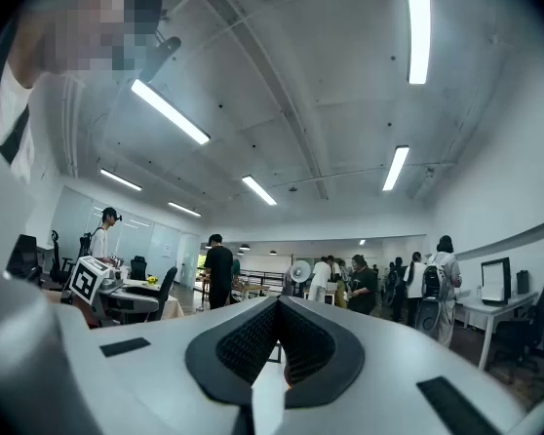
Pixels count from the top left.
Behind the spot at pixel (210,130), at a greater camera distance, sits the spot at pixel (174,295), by 1.5 m.
